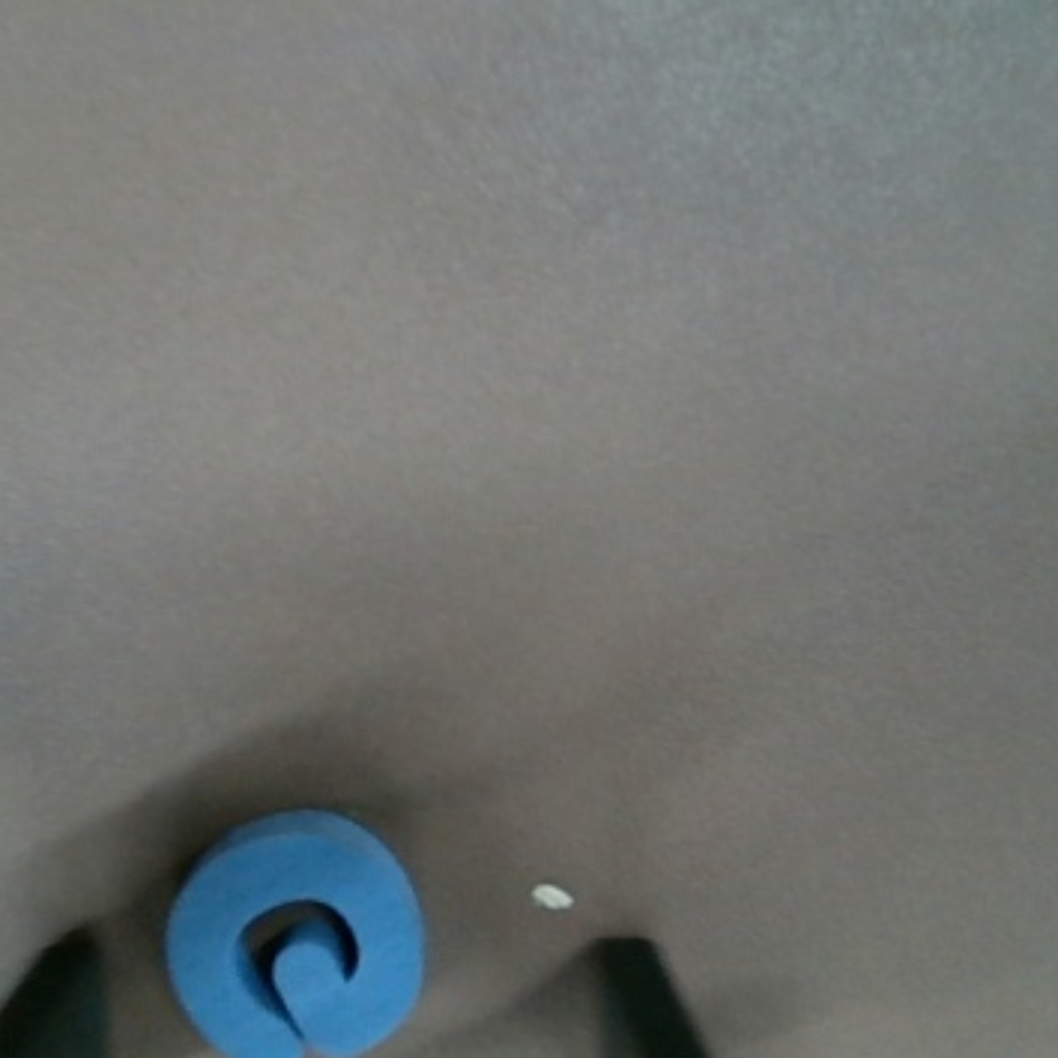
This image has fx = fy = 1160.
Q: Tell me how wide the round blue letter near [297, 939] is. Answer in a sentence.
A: The physical width of the round blue letter near [297, 939] comes out to 31 millimeters.
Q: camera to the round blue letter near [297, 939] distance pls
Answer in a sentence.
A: The scene depth at the round blue letter near [297, 939] is 139 millimeters.
